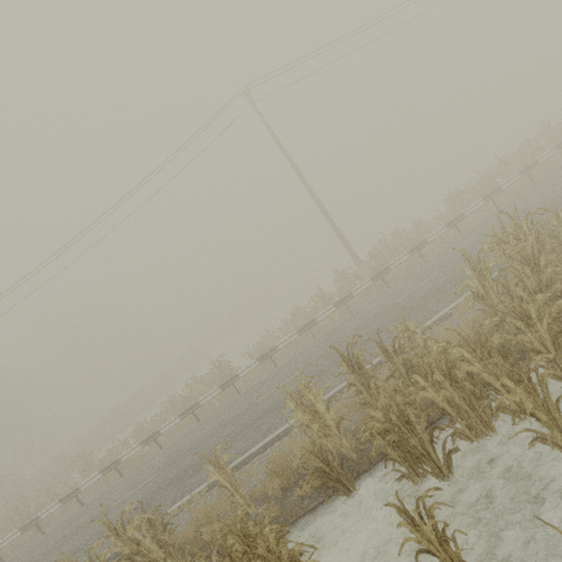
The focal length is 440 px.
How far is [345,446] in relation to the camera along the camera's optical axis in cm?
755

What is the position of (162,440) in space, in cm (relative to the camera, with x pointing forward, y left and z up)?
(2080, 560, -772)

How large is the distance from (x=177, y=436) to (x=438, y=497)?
51.2 ft

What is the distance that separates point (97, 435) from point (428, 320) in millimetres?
31755

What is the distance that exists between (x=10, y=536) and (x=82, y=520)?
5.49 metres

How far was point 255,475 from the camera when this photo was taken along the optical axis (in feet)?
32.2

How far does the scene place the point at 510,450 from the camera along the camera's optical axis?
19.3 ft

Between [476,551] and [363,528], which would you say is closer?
[476,551]

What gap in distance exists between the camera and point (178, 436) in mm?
19323

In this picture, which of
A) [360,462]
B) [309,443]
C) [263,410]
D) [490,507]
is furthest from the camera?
[263,410]

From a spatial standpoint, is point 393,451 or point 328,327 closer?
point 393,451

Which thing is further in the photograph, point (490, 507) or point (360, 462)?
point (360, 462)

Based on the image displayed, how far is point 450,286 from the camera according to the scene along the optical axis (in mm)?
12557

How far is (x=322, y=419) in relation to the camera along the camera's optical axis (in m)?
7.23

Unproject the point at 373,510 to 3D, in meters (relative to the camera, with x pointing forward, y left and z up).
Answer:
(6.82, -1.54, -3.80)

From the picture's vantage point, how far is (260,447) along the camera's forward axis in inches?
429

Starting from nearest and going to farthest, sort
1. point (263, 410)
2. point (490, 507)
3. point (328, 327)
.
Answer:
1. point (490, 507)
2. point (263, 410)
3. point (328, 327)

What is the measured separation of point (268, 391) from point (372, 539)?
8.80 m

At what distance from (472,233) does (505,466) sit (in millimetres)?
13240
